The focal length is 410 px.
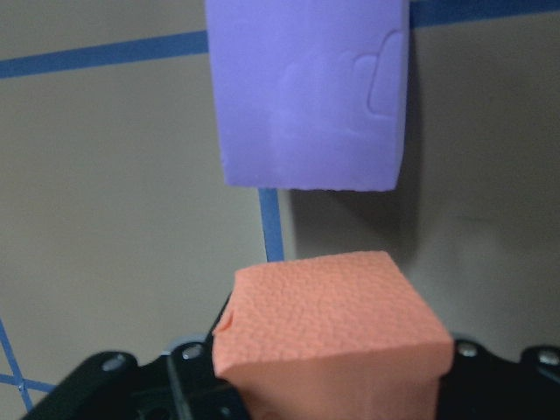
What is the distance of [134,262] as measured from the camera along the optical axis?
9.91 inches

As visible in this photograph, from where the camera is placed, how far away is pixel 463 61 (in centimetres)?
16.1

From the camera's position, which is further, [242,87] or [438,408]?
[242,87]

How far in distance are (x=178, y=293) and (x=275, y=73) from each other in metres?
0.169

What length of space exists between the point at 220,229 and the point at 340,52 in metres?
0.131

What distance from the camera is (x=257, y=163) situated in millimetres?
135

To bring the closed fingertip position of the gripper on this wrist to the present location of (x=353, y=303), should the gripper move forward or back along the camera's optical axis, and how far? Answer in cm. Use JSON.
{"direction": "back", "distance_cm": 4.3}

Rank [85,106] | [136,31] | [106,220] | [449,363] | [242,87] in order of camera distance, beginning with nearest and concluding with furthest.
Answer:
[449,363], [242,87], [136,31], [85,106], [106,220]

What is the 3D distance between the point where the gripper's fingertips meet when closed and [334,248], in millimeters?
52

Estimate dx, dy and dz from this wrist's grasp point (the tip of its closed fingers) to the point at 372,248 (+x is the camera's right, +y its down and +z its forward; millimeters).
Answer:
(30, -19, 41)

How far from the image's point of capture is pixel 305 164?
0.130 metres

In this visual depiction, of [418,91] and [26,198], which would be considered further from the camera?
[26,198]

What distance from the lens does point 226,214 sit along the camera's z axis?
0.220 metres

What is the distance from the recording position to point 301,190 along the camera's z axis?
0.201 metres

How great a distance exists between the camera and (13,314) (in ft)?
1.011

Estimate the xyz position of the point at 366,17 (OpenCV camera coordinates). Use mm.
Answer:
(22, -52, 112)

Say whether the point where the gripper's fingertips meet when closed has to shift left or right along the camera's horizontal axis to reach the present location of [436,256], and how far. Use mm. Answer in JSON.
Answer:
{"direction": "right", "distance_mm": 59}

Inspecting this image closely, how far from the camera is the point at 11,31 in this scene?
0.220 meters

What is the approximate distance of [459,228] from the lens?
0.607 feet

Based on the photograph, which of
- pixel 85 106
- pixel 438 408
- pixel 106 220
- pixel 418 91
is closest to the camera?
pixel 438 408

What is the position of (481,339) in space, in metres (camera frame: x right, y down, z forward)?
(0.096, 0.064, 0.201)

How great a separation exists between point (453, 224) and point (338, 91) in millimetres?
98

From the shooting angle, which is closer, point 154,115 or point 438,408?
point 438,408

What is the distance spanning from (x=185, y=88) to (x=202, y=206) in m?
0.062

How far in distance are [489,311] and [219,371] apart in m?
0.148

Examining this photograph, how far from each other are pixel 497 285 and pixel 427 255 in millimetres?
34

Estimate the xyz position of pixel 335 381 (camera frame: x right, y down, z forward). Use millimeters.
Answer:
(12, 42, 99)
